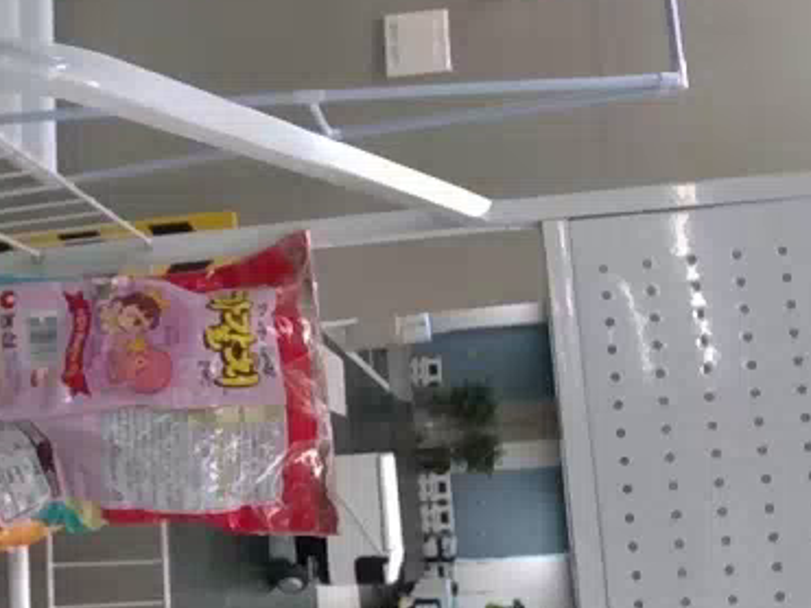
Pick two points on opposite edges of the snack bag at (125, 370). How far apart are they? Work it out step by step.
Actual size: about 13.4 cm
Endpoints: (114, 279), (144, 520)
Size in pixels = sqrt((144 - 114)^2 + (520 - 279)^2) = 243 px
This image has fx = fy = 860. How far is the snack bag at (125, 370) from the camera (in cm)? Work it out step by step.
Depth = focal length * actual size / size in pixels = 860 * 13.4 / 243 = 47.4 cm
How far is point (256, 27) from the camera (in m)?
1.625
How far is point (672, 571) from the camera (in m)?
0.474
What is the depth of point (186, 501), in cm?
46.6
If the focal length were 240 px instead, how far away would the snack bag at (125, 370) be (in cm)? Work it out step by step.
Depth = focal length * actual size / size in pixels = 240 * 13.4 / 243 = 13.2 cm
